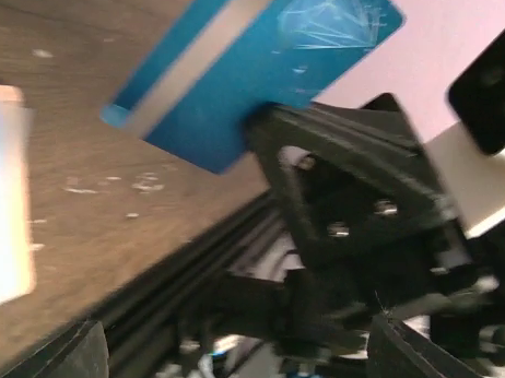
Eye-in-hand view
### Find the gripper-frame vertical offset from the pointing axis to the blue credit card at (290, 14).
up 0.066 metres

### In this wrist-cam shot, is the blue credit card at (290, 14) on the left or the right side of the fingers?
right

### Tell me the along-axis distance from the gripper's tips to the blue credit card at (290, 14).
approximately 0.052 metres

